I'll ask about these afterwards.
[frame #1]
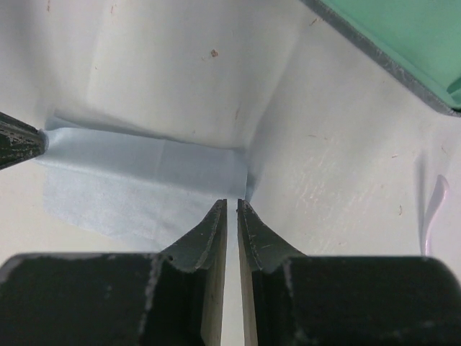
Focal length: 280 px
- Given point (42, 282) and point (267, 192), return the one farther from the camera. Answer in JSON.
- {"answer": "point (267, 192)"}
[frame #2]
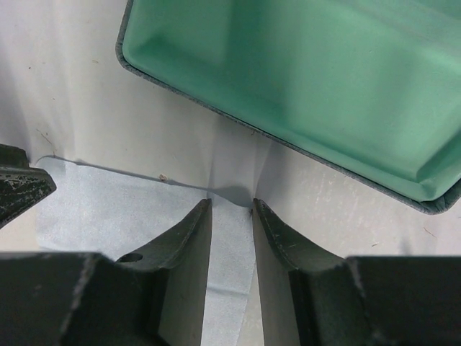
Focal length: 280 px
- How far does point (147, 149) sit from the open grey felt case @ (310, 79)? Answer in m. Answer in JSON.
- {"answer_m": 0.090}
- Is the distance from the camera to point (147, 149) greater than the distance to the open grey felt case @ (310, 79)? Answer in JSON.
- {"answer": true}
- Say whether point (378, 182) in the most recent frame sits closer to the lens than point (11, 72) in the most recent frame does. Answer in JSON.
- {"answer": true}
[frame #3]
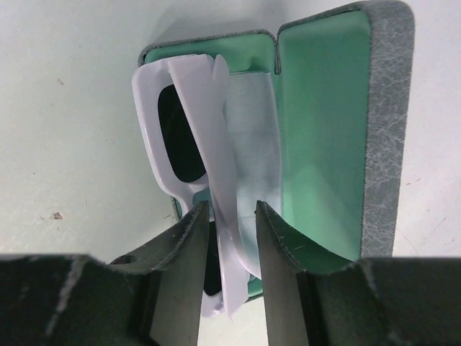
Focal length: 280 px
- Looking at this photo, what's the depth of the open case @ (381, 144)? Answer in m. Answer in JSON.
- {"answer_m": 0.090}
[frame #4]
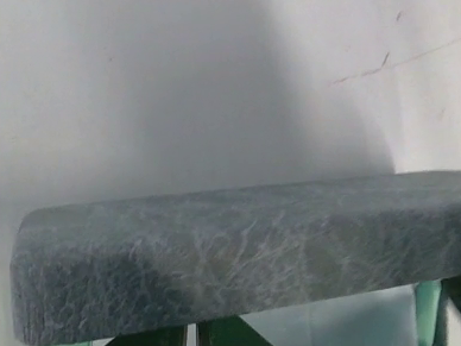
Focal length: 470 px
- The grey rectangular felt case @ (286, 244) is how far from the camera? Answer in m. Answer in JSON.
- {"answer_m": 0.092}
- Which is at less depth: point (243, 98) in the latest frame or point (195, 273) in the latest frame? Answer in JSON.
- {"answer": "point (195, 273) in the latest frame"}
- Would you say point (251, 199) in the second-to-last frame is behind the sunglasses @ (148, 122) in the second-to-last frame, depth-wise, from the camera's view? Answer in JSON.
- {"answer": true}
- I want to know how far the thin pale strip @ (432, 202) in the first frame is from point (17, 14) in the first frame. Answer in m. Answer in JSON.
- {"answer_m": 0.276}
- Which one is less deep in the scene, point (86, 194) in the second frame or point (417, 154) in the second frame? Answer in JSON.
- {"answer": "point (417, 154) in the second frame"}
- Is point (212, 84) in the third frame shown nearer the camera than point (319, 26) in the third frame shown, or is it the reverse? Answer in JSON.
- {"answer": "point (319, 26) in the third frame shown"}
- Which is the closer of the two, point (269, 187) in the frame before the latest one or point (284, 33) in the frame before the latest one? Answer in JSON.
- {"answer": "point (284, 33) in the frame before the latest one"}
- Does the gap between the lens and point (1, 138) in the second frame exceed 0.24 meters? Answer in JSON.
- {"answer": false}
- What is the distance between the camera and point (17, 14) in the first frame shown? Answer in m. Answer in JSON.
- {"answer_m": 0.172}
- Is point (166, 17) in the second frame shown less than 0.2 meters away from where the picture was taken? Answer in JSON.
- {"answer": true}
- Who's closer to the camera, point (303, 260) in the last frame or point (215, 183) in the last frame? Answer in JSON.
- {"answer": "point (303, 260) in the last frame"}
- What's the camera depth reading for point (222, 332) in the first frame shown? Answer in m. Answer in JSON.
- {"answer_m": 0.206}
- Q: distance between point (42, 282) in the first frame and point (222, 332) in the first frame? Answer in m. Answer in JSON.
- {"answer_m": 0.202}
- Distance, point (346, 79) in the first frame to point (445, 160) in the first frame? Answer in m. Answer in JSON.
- {"answer_m": 0.074}
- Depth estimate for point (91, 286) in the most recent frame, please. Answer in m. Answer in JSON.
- {"answer_m": 0.078}
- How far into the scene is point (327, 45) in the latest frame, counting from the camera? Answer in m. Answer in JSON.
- {"answer_m": 0.196}
